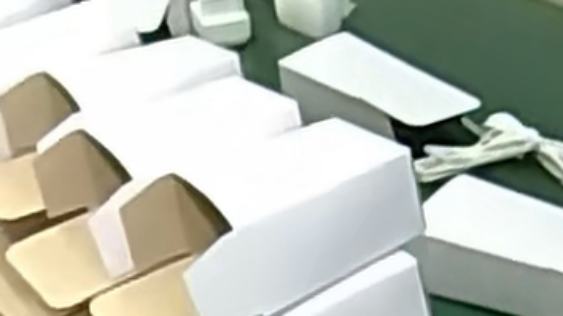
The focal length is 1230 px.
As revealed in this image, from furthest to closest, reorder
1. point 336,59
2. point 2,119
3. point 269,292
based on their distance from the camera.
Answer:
1. point 336,59
2. point 2,119
3. point 269,292

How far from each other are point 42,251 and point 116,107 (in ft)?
0.27

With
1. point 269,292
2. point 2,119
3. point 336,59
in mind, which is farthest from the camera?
point 336,59

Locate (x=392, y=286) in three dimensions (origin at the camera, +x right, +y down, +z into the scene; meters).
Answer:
(0.048, 0.056, 0.539)

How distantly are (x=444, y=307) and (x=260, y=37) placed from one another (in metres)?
0.45

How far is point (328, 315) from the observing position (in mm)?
530

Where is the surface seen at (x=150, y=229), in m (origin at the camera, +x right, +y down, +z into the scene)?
(-0.059, 0.032, 0.555)

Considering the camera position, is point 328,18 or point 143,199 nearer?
point 143,199

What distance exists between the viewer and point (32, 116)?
65.6 cm

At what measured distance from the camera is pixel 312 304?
0.53 m

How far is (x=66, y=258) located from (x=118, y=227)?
0.146 feet

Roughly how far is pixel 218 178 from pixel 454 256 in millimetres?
166

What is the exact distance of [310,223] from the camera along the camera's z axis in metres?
0.52

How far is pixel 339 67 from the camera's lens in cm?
87.9

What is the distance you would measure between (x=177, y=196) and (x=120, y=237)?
0.03 meters

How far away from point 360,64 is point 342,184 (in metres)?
0.37

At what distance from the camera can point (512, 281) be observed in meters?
0.65

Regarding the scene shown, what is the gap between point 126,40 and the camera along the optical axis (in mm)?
677

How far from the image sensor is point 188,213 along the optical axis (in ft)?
1.84

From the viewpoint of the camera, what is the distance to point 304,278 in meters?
0.52

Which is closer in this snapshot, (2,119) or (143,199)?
(143,199)

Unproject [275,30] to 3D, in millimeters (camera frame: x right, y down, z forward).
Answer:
(-5, -109, 1054)
